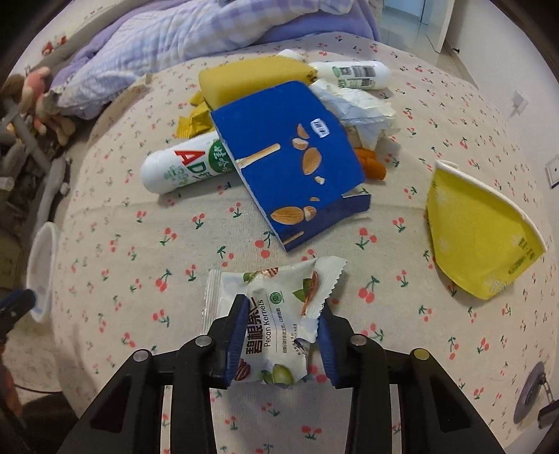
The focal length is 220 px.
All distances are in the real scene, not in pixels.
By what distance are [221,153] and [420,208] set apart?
0.16m

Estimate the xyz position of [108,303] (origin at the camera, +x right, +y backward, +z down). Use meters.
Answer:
(-0.161, -0.148, 0.054)

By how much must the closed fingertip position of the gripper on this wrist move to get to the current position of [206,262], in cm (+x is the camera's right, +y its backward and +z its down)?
(-5.5, -1.9, -2.5)

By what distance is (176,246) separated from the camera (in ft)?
0.51

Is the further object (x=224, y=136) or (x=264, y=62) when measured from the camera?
(x=264, y=62)

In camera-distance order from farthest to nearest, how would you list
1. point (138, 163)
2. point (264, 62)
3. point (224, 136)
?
point (138, 163), point (264, 62), point (224, 136)

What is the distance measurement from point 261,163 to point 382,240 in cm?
9.7

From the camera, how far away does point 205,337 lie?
0.08m

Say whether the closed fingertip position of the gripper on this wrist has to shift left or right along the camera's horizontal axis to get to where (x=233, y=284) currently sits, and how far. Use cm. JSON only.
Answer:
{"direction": "left", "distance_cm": 3.0}

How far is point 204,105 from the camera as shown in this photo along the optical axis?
154mm

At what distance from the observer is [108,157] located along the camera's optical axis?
0.21m

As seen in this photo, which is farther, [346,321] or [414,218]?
[414,218]

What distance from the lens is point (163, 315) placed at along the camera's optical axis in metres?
0.14

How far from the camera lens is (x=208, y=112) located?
5.75 inches

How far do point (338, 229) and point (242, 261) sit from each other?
0.229 feet

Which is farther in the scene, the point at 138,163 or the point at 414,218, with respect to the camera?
the point at 138,163

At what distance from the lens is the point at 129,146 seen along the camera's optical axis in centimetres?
20.4

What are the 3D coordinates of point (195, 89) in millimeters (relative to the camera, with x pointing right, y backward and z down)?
(-116, -218, -212)

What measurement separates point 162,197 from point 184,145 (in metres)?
0.06

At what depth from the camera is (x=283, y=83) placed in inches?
4.67

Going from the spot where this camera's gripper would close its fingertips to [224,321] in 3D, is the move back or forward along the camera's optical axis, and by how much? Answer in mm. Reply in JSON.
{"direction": "back", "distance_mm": 39}

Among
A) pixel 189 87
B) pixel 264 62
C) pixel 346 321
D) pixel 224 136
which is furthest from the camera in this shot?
pixel 189 87

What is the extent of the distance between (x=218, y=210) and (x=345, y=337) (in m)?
0.13

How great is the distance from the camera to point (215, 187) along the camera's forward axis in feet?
0.54

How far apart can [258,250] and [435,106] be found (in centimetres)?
28.0

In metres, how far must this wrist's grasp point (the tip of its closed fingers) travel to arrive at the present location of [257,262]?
0.03

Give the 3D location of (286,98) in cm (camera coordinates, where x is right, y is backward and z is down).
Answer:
(0.3, -11.9, -9.8)
